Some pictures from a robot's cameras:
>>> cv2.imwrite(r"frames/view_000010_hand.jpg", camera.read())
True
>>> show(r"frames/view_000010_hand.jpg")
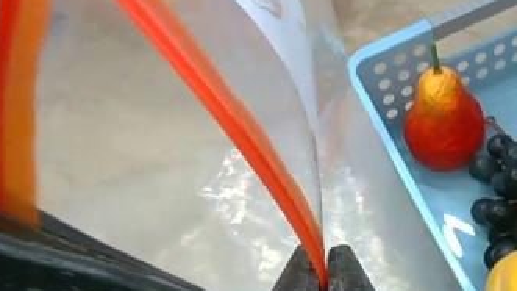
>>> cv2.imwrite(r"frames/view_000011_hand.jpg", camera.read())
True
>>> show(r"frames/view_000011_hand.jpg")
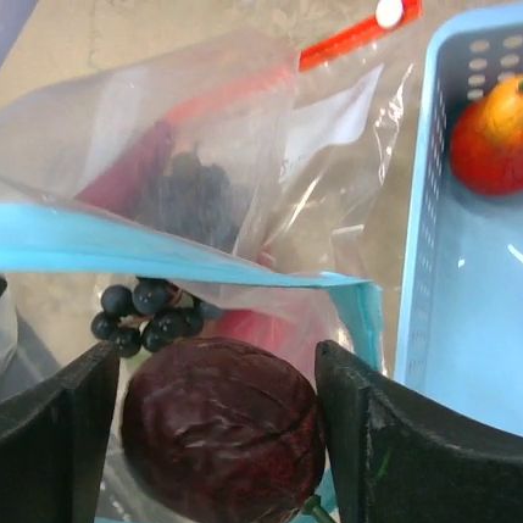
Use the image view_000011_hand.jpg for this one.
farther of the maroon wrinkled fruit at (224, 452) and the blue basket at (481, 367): the blue basket
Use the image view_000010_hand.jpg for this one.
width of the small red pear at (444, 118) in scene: 54 millimetres
